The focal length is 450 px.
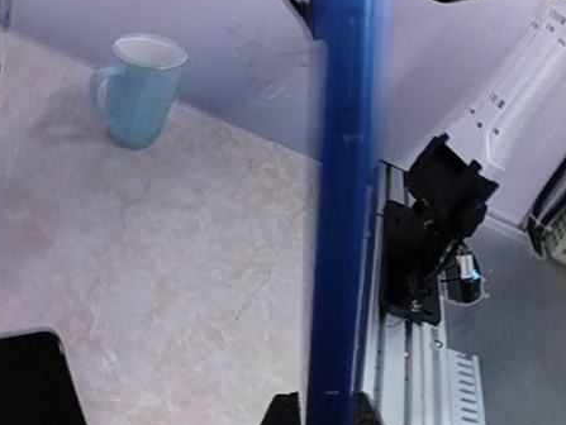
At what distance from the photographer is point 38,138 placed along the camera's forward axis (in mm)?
448

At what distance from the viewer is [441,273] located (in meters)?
0.500

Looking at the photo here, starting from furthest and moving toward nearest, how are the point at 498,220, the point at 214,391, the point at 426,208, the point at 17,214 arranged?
the point at 498,220 → the point at 426,208 → the point at 17,214 → the point at 214,391

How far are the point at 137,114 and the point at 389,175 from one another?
38.5 centimetres

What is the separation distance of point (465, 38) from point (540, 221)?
0.325 metres

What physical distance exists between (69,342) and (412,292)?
0.330 meters

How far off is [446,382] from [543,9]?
1.214 feet

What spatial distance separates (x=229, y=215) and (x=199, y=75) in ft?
1.004

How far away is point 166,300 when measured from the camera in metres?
0.361

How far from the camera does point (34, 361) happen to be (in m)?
0.266

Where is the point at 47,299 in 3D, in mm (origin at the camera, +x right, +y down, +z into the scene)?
(-185, 69, 315)

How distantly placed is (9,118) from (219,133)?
27.4 centimetres

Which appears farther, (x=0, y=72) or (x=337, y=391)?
(x=0, y=72)

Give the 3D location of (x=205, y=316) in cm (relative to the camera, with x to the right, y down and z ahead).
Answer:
(-6.4, 8.6, 36.1)

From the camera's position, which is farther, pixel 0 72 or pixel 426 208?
pixel 0 72

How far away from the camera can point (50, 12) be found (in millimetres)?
660

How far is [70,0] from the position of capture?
2.101 ft

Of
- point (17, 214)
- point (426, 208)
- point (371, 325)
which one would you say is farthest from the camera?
point (426, 208)

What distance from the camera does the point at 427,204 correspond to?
44.9 centimetres

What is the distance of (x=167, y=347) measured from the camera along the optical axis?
327mm

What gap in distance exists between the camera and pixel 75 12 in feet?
2.137

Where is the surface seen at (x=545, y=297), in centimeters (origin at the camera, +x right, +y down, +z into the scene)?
(36.6, 12.5, 54.9)

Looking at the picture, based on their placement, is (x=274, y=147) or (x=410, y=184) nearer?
(x=410, y=184)
